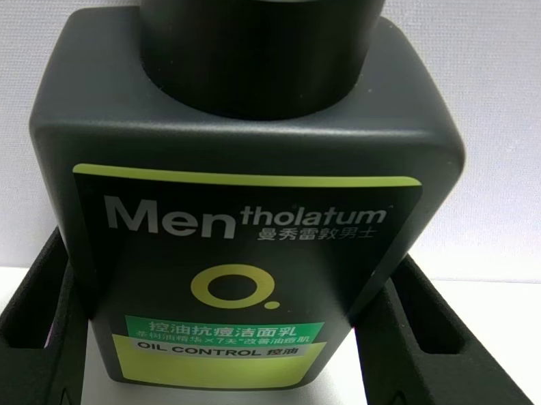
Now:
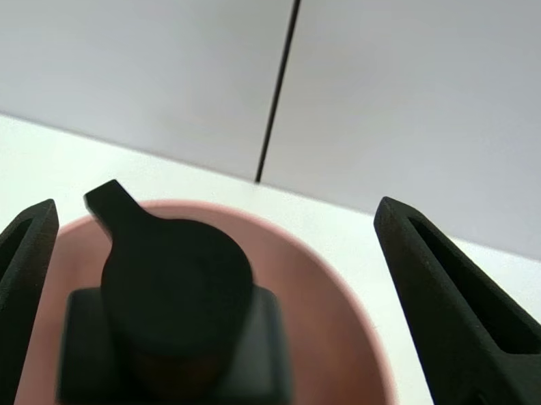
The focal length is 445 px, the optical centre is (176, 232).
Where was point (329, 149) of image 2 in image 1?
out of view
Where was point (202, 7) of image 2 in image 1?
out of view
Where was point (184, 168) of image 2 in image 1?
out of view
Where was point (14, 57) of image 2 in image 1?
out of view
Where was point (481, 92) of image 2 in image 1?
out of view
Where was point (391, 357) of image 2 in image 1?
out of view
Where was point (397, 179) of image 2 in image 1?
out of view
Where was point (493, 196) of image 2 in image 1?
out of view
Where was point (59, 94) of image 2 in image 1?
out of view
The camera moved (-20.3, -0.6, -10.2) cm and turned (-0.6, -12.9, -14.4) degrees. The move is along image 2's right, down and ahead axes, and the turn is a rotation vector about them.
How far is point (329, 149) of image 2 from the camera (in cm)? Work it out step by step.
In image 1: out of view, so can't triangulate
Depth by eye ~ 26.4 cm
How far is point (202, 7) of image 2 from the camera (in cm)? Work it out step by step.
In image 1: out of view, so can't triangulate
Depth by eye ~ 22.6 cm
